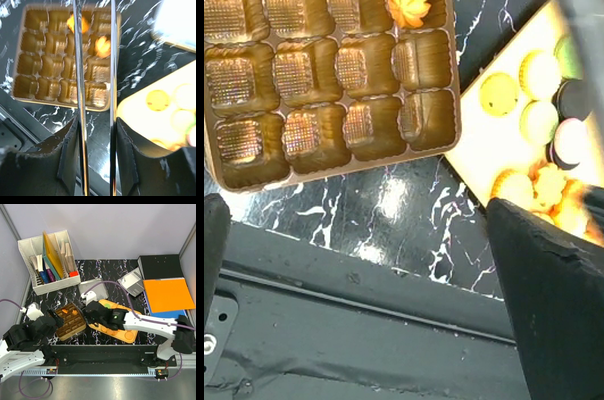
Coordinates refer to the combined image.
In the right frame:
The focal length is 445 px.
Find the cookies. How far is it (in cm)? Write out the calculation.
Pixel: (535, 107)
Endpoints: (538, 101), (538, 147)
Size in the image = 147 - 101 = 46 px
Actual size ≈ 4.4 cm
Distance = focal length × actual size / size in the image = 445 × 4.4 / 46 = 42.6 cm
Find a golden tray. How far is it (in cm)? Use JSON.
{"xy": [246, 142], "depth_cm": 30.9}
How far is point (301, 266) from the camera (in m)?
0.37
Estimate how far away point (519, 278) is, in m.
0.12
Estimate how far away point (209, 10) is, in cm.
29.1
